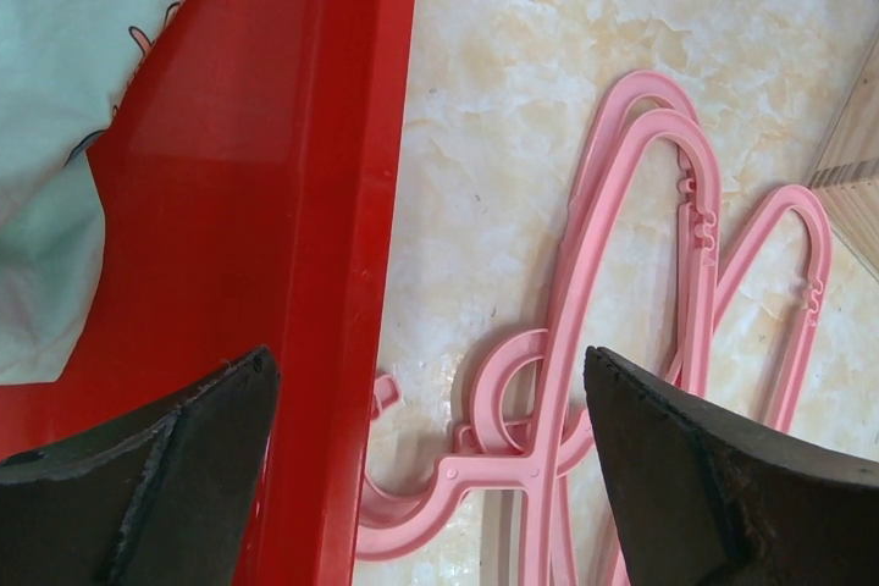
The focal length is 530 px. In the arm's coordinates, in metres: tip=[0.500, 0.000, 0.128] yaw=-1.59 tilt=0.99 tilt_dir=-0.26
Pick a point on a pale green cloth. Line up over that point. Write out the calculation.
Pale green cloth: at (20, 66)
Spot straight below the gripper: (354, 350)
Error right in the image ≈ -0.125 m
Error up in the image ≈ 0.099 m
Image right, in the arm's axes = (cos(yaw), sin(yaw)) = (cos(-1.59), sin(-1.59)) = (-0.019, -1.000)
Image up, in the arm's axes = (-sin(yaw), cos(yaw)) = (1.000, -0.019)
Move = error right · image right + error up · image up = -0.125 · (-0.019, -1.000) + 0.099 · (1.000, -0.019) = (0.101, 0.123) m
New position = tip + move = (0.500, 0.000) + (0.101, 0.123) = (0.601, 0.123) m
Distance to move = √(0.101² + 0.123²) = 0.159 m
Already lined up (within 0.02 m)? 0.159 ≥ 0.02, so no
